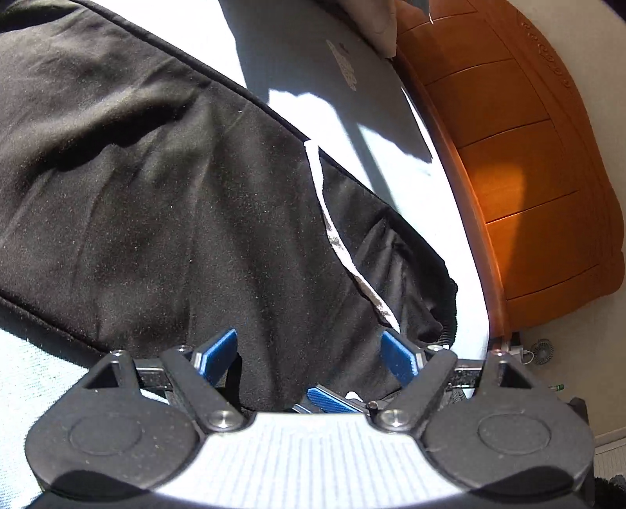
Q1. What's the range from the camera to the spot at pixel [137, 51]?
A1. 15.3 centimeters

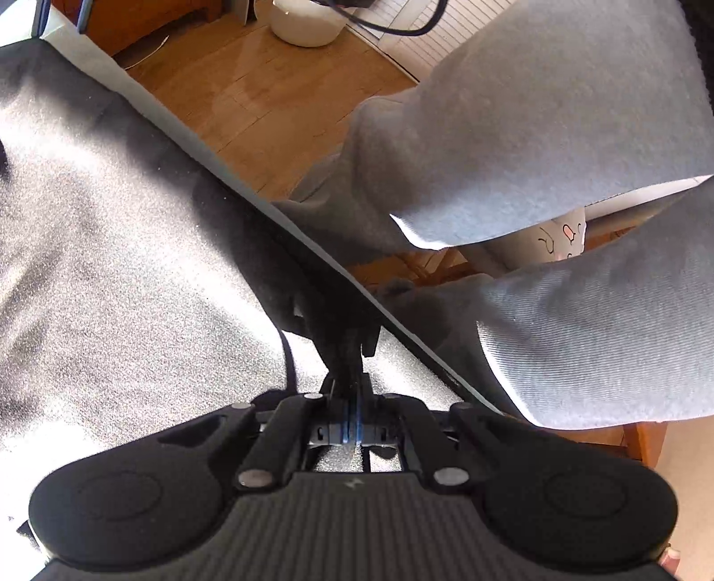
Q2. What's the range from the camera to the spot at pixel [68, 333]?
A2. 11.8 centimeters

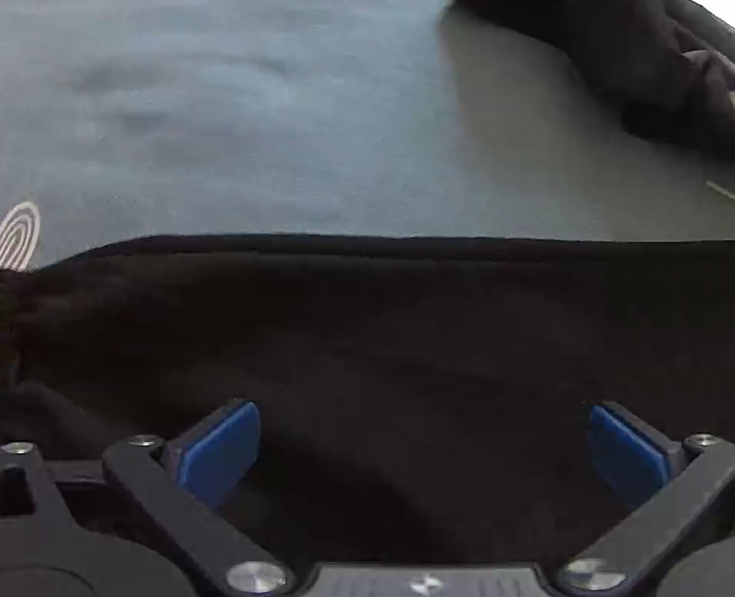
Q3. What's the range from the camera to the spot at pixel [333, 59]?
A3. 31.4 centimeters

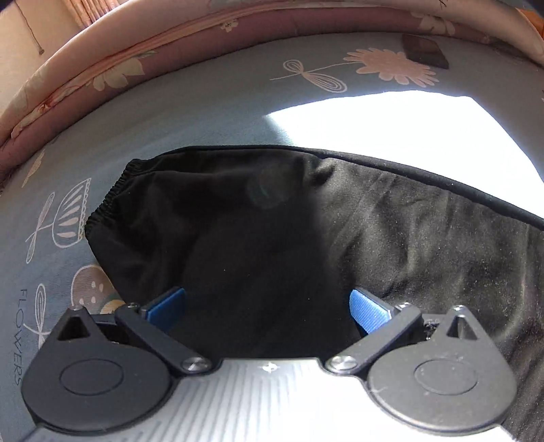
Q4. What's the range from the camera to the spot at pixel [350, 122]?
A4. 23.2 centimeters

